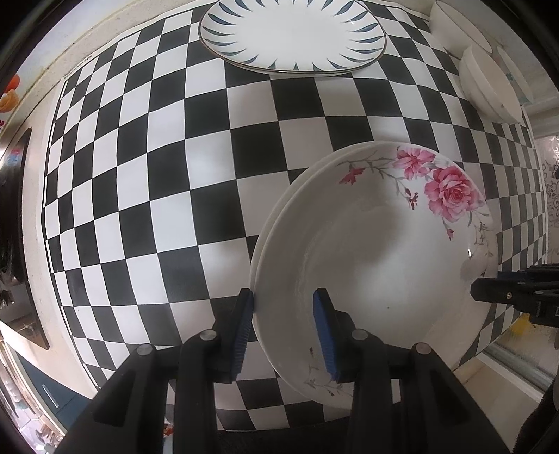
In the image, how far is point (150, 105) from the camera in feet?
0.501

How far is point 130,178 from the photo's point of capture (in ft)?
0.506

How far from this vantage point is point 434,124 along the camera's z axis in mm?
158

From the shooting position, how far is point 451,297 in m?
0.135

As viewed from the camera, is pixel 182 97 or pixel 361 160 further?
pixel 182 97

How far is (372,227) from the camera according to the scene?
0.141 m

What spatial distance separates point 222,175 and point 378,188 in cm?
11.1

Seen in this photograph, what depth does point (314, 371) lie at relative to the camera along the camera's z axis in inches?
4.91

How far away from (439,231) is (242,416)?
0.261 m

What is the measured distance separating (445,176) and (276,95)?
14.2 centimetres

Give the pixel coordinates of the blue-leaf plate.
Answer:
[291, 33]

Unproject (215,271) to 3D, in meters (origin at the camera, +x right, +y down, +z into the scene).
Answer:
(-0.049, 0.033, 0.158)

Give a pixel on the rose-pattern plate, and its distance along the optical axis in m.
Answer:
(379,252), 0.144 m

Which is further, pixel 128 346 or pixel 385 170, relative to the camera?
pixel 128 346

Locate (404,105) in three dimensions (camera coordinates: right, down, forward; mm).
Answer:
(118, -117, 157)

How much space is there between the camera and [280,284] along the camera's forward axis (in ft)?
0.409

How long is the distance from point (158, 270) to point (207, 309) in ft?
0.173

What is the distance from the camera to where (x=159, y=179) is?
15.5cm
